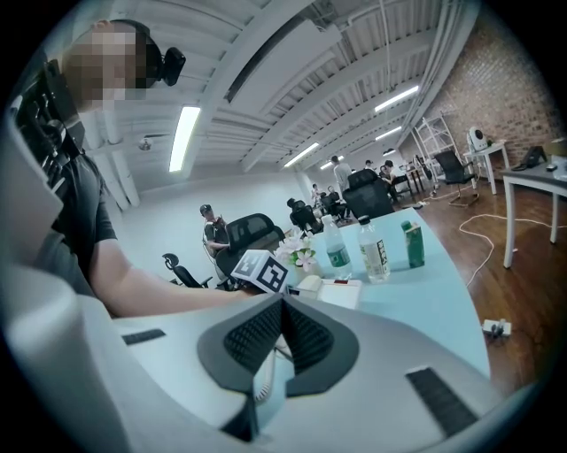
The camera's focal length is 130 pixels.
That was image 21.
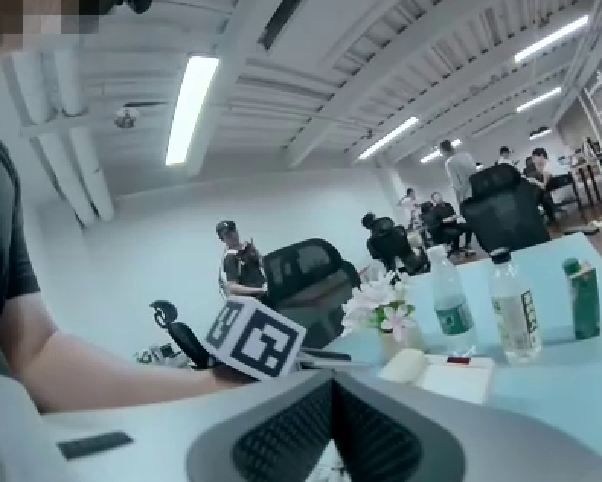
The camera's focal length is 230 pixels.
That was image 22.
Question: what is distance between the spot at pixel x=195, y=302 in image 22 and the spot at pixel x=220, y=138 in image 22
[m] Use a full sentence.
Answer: The vector from the spot at pixel x=195, y=302 in image 22 to the spot at pixel x=220, y=138 in image 22 has a length of 2.07 metres.

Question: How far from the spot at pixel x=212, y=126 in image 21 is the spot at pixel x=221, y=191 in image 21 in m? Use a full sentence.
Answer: The spot at pixel x=221, y=191 in image 21 and the spot at pixel x=212, y=126 in image 21 sit about 1.45 metres from each other.

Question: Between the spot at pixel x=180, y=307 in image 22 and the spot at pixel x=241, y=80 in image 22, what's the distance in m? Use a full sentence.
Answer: The distance from the spot at pixel x=180, y=307 in image 22 to the spot at pixel x=241, y=80 in image 22 is 2.53 metres.

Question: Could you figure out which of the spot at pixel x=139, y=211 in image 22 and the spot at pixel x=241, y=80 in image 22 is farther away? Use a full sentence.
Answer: Between the spot at pixel x=139, y=211 in image 22 and the spot at pixel x=241, y=80 in image 22, the greater distance from the camera belongs to the spot at pixel x=139, y=211 in image 22.

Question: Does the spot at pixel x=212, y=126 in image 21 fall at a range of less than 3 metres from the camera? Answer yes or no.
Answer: yes

